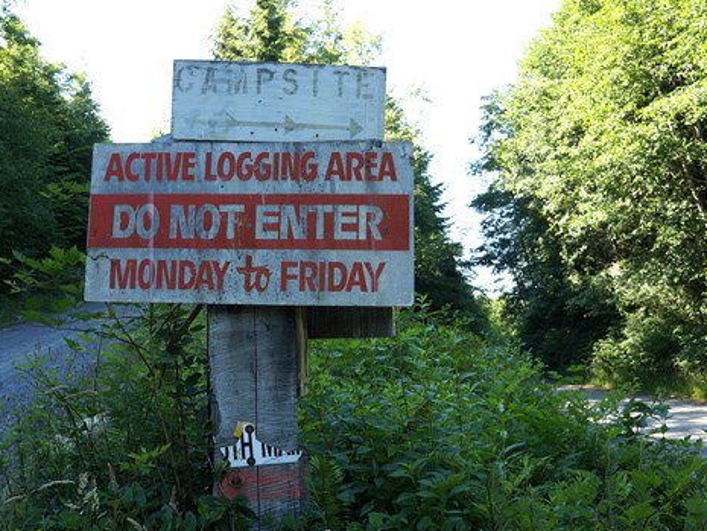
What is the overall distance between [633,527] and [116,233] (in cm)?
209

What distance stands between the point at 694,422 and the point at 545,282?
53.7ft

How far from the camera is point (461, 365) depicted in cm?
690

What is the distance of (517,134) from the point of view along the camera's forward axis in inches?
1083

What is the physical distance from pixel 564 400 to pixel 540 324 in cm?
2515

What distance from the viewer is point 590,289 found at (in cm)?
2397

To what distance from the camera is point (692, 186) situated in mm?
19579

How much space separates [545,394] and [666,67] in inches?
647

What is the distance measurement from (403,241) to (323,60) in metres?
30.3

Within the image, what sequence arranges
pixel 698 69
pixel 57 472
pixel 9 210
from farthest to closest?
1. pixel 9 210
2. pixel 698 69
3. pixel 57 472

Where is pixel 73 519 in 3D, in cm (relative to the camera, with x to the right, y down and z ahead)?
(-97, 88, 235)

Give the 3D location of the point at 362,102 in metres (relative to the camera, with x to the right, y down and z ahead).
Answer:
(0.04, -0.67, 2.87)

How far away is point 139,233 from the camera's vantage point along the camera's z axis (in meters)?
2.73

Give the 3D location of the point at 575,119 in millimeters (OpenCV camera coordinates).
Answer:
(6935, -4574, 22162)

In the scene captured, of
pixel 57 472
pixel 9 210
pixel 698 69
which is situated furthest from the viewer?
pixel 9 210

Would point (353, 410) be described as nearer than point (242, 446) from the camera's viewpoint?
No

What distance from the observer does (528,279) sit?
3005 cm

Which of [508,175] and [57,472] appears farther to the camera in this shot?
[508,175]

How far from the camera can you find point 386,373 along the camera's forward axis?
600 cm

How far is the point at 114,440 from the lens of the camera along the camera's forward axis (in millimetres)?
3236

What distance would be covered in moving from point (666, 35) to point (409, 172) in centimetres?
1913

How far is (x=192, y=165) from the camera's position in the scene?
9.02 ft
